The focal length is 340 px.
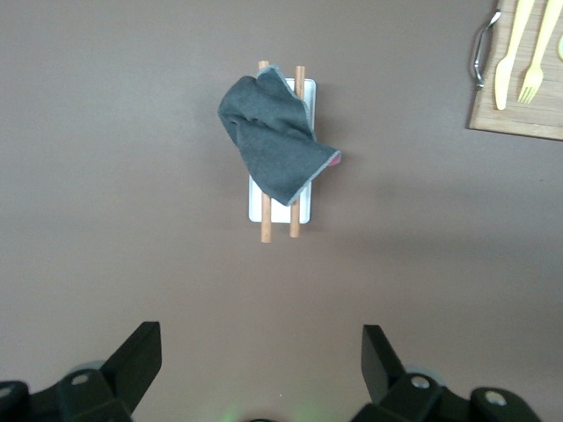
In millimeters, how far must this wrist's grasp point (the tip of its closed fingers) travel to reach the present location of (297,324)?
504

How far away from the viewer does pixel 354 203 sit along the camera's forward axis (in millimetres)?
596

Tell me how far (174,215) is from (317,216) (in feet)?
0.835

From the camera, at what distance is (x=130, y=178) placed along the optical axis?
598 millimetres

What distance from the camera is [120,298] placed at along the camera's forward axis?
0.645 m

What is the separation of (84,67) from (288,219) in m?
0.424

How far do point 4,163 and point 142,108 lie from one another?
10.73 inches

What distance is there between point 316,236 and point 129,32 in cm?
45.9

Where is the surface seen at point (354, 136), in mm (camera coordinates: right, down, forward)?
(117, -131, 574)

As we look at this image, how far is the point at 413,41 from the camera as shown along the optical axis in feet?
1.775

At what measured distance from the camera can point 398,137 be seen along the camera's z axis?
0.572 meters

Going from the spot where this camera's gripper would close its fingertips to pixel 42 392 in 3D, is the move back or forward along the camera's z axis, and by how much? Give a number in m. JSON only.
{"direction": "back", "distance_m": 0.059}

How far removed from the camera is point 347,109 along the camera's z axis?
565 millimetres

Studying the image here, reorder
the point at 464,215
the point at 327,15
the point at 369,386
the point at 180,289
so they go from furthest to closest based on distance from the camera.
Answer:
the point at 180,289 → the point at 464,215 → the point at 327,15 → the point at 369,386

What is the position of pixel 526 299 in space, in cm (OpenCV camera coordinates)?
(44.4, 15.5, 62.0)

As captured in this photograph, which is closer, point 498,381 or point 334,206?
point 334,206

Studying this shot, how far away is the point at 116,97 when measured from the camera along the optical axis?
57.2cm

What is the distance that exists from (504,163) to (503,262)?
0.584ft

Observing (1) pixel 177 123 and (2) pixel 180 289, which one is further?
(2) pixel 180 289

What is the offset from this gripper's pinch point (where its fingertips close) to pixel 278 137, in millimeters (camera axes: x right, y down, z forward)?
(3, -162, 275)

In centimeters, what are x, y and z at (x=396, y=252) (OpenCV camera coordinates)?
(20.1, 6.8, 61.1)

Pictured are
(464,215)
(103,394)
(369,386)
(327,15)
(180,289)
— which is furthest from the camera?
(180,289)

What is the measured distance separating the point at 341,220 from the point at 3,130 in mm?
609

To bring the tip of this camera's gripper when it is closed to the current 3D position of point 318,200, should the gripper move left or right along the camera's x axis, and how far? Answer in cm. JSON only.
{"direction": "right", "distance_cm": 7.1}

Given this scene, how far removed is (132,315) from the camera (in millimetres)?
651

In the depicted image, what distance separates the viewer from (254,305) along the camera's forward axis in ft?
2.099
